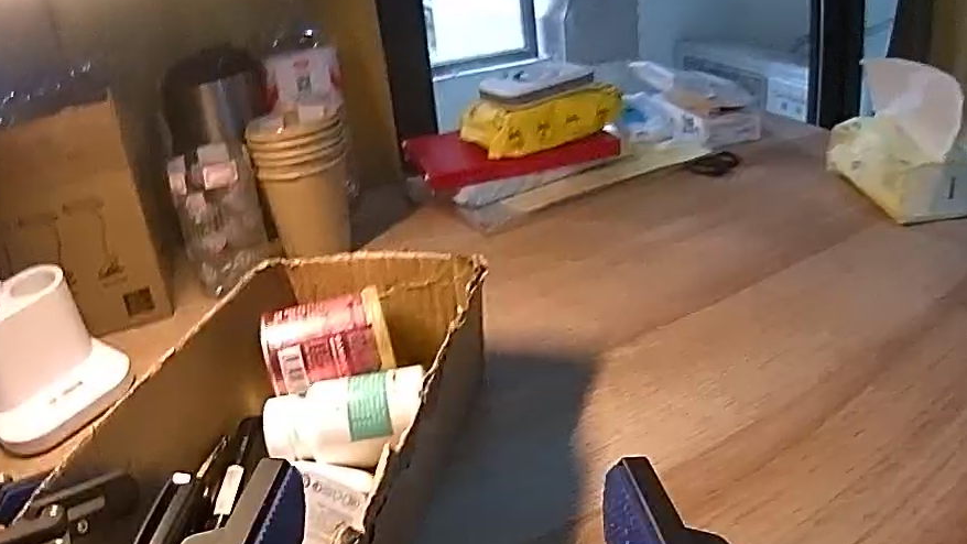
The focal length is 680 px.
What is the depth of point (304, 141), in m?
0.467
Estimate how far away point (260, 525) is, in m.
0.100
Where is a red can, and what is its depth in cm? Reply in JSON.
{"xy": [330, 339], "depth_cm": 32.1}
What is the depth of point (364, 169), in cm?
62.9
